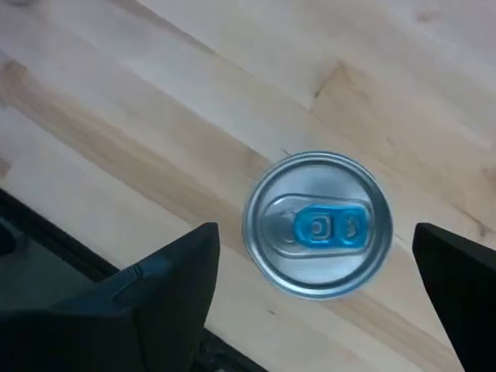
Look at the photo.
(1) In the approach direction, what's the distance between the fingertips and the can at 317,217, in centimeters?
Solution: 1.0 centimeters.
